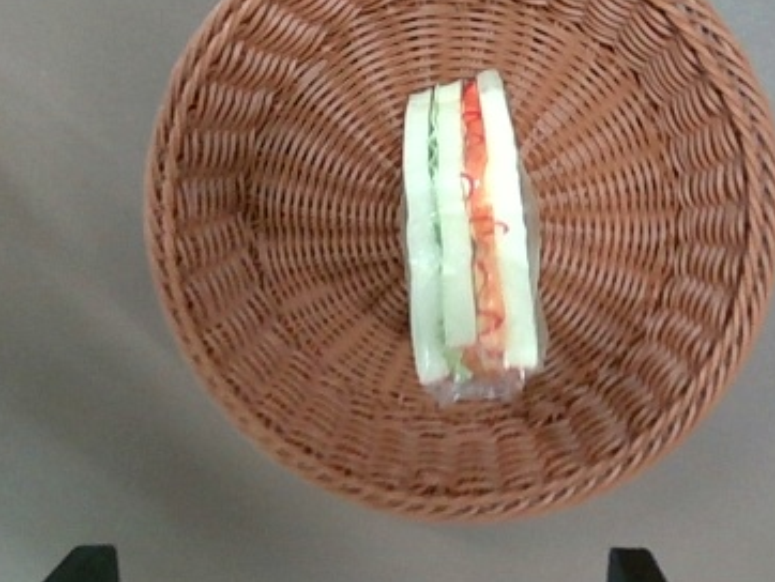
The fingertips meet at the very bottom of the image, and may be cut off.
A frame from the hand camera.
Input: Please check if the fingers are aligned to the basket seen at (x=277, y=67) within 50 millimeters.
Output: no
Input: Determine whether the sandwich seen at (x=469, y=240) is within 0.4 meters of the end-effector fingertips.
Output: yes
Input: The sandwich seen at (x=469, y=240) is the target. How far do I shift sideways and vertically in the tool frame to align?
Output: right: 29 millimeters, up: 44 millimeters
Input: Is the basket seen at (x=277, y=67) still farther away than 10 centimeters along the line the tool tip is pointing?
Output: yes
